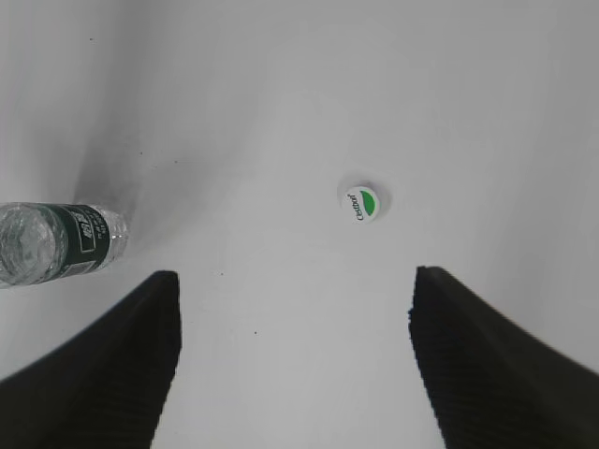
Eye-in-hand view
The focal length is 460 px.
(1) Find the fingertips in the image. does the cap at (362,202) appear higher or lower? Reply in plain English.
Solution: The cap at (362,202) is higher in the image.
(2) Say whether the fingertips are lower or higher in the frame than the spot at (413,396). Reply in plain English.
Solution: The fingertips are higher in the frame.
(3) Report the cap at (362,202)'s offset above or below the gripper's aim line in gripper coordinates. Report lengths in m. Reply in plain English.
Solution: The gripper's vertical error to the cap at (362,202), expressed in its own frame, is 0.080 m down.
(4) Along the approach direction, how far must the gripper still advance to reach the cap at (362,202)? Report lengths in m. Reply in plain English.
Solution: The fingertips would draw level with the cap at (362,202) after a forward move of 0.245 m.
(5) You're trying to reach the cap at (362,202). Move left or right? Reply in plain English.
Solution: In this image, the cap at (362,202) sits on the gripper's right.
